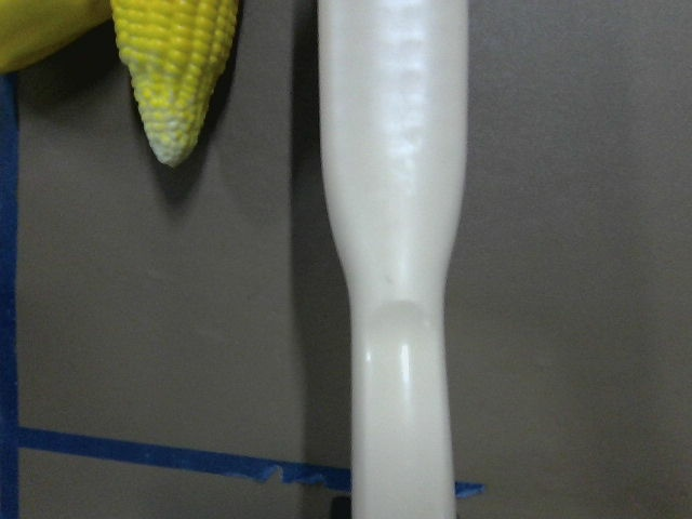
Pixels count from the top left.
Q: Can you tell if pixel (x=545, y=477) is more than 10 inches away from the camera? Write 1 for yes and 0 for no.
A: 0
Q: Tell me the distance from the viewpoint to pixel (x=582, y=276). [inches] Roughly is fine. Tell me briefly.
A: I'd estimate 8 inches.
Q: Distance, pixel (x=102, y=231) to pixel (x=582, y=276) (inches)? Roughly is fine. Tell me briefly.
A: About 8 inches apart.
Q: Estimate how far from the lens pixel (x=435, y=397) is. [inches] Roughly is fine. Tell me briefly.
A: 5 inches, roughly.
Q: Judge whether pixel (x=638, y=25) lies more than 4 inches away from the camera. Write 1 for yes and 0 for no.
A: 1
Q: Does pixel (x=334, y=23) appear deeper in the image than pixel (x=16, y=423)? Write 1 for yes and 0 for no.
A: 0
Q: Pixel (x=102, y=231): less than 4.9 inches from camera? Write 1 for yes and 0 for no.
A: 0
